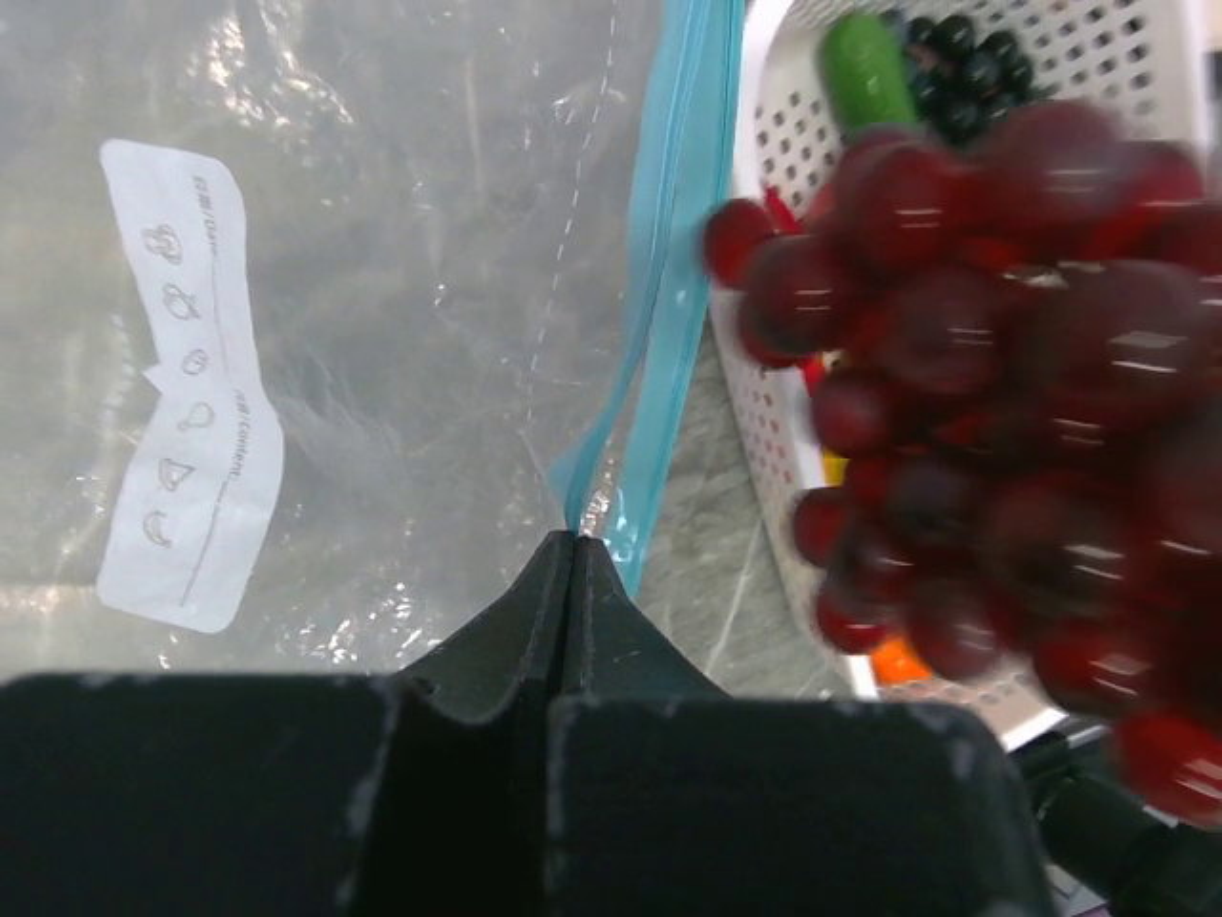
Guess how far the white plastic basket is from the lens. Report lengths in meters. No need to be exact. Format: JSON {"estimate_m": 0.33}
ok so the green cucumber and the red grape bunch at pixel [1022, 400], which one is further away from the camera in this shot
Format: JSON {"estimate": "green cucumber"}
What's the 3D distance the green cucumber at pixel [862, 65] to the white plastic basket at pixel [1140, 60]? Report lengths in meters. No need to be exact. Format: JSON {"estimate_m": 0.13}
